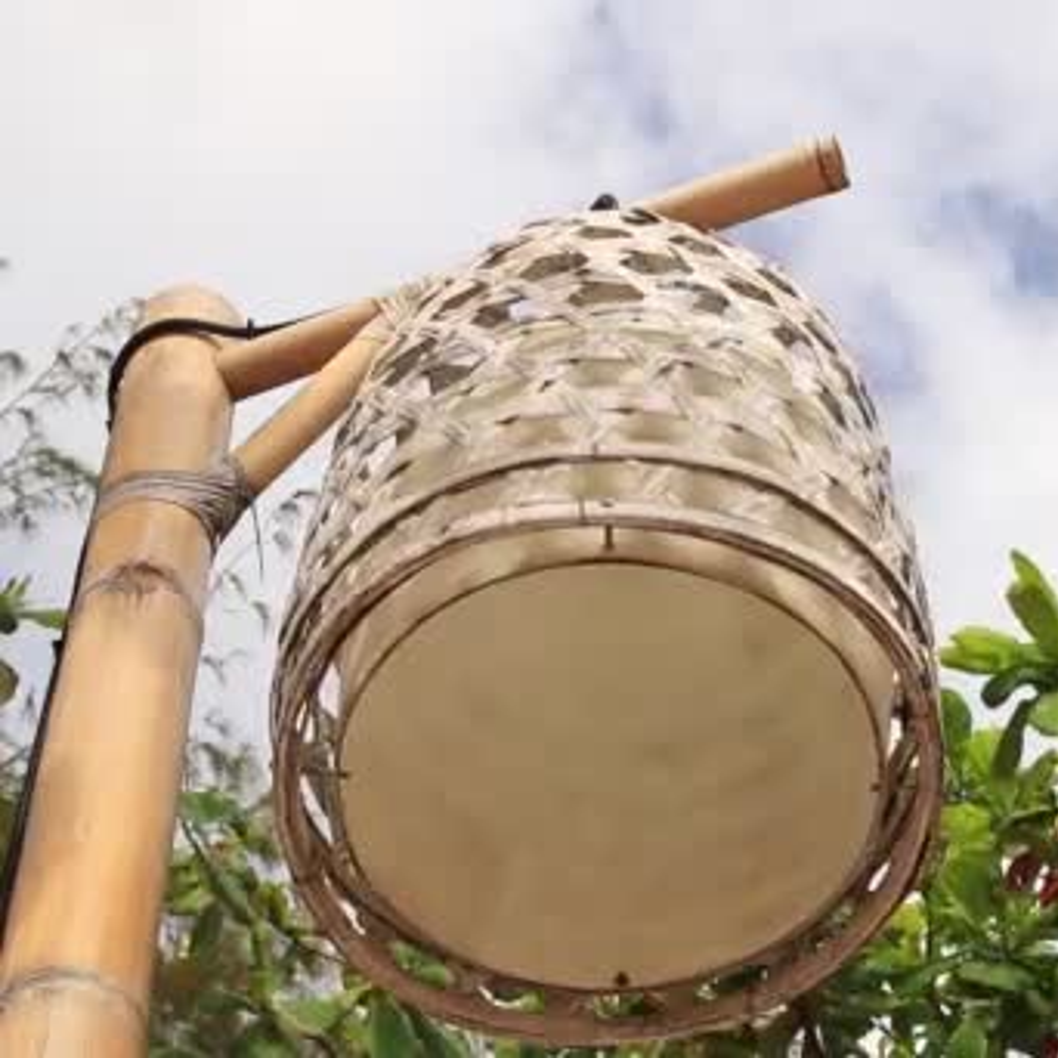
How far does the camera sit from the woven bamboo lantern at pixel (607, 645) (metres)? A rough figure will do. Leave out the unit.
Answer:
1.9
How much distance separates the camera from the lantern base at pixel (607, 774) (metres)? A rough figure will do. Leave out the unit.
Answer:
1.9
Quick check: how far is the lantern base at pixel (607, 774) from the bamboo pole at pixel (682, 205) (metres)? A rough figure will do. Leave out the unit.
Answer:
0.4
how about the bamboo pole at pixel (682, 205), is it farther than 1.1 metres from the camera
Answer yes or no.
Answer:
Yes.
